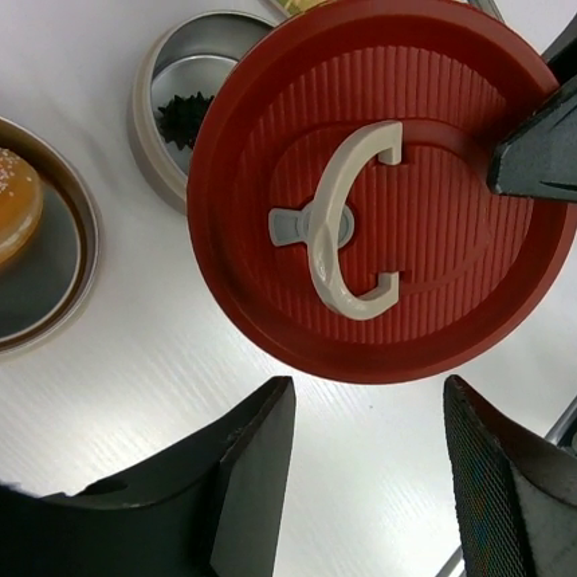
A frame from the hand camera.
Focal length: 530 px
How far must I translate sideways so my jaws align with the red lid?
right: 17 millimetres
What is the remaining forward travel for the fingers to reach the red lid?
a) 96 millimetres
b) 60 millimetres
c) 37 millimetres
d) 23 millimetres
b
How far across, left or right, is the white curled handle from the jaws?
right: 3 millimetres
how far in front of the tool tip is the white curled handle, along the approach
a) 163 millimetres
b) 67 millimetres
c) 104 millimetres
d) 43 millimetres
d
